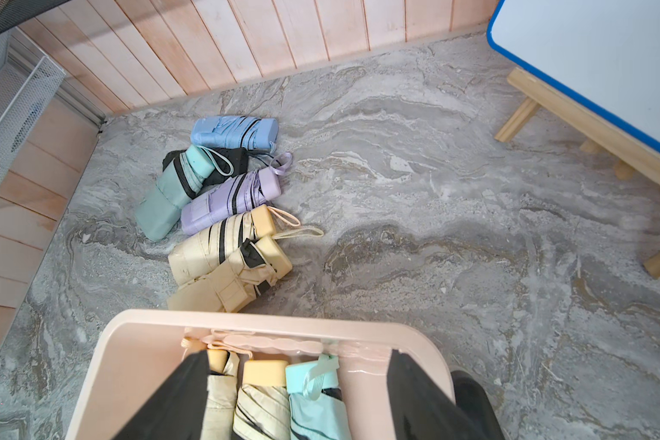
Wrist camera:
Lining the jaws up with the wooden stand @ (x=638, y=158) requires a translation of 27.7 centimeters right and 1.3 centimeters up.
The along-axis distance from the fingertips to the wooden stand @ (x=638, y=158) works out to 16.7 centimeters.
